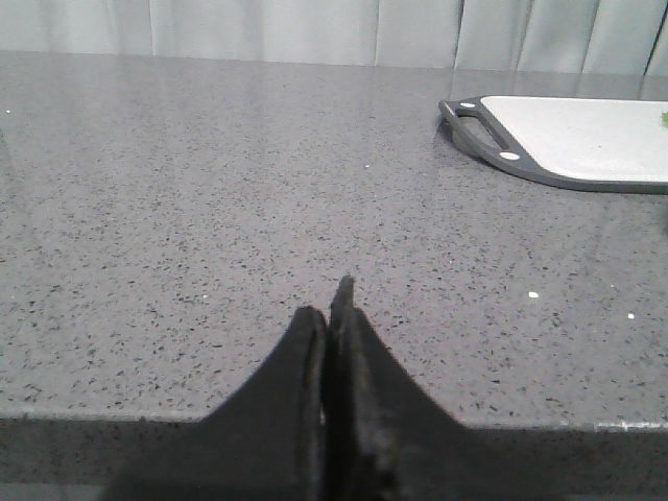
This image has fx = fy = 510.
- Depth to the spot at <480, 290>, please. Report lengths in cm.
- 25.5 cm
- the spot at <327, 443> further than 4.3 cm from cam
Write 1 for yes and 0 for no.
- 1
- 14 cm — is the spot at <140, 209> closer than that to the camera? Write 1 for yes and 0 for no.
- 0
